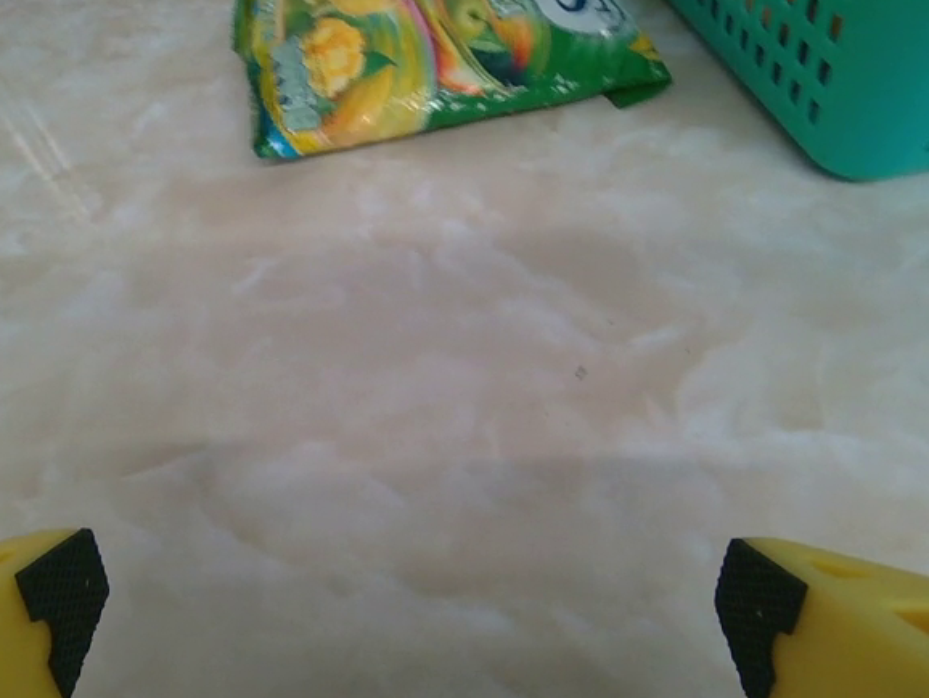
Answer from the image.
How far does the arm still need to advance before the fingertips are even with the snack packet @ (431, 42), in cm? 17.3
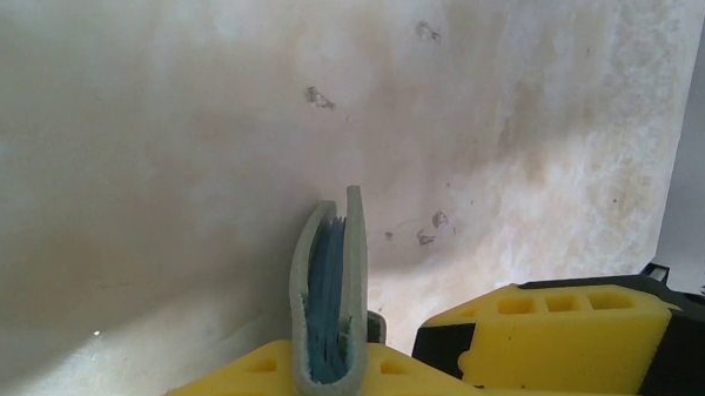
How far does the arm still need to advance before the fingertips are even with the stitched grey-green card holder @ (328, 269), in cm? 1.1
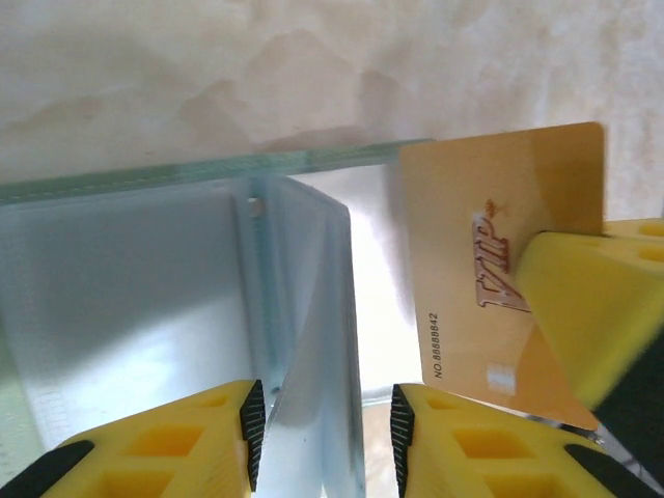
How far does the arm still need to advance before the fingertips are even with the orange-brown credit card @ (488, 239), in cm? 4.0
